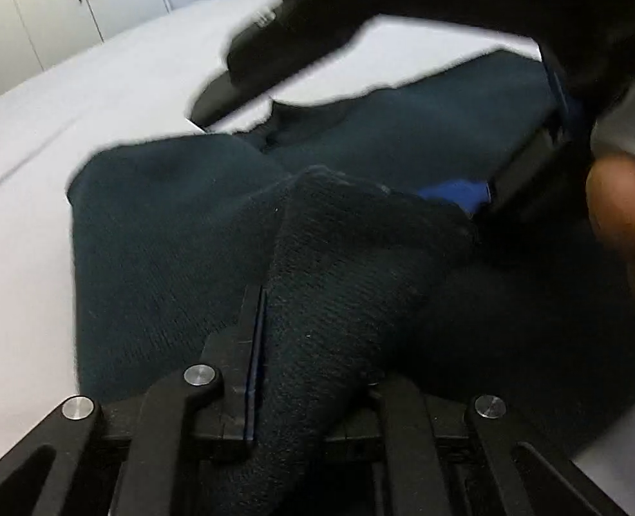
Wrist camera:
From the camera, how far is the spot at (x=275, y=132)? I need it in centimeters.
roughly 30.1 centimeters
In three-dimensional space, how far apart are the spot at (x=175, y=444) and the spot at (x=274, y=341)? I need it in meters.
roughly 0.034 meters
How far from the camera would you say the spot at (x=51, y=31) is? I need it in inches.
roughly 64.2 inches
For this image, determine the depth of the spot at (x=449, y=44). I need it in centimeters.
roughly 38.2 centimeters
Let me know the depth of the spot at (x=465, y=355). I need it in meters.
roughly 0.139 meters
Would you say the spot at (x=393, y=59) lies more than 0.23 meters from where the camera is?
yep
